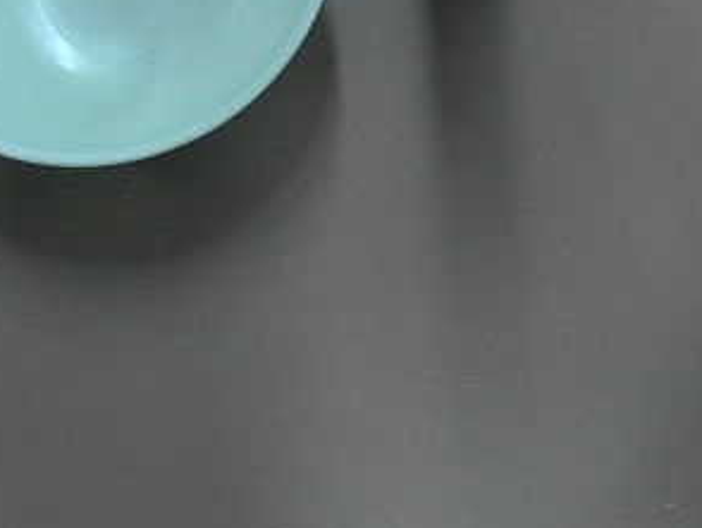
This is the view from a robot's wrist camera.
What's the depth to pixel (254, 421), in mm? 336 mm.
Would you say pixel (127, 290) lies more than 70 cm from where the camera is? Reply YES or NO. NO.
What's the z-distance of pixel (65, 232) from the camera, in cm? 33.8 cm.
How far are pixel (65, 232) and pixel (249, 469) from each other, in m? 0.092 m.
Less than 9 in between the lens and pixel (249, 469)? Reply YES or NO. NO.
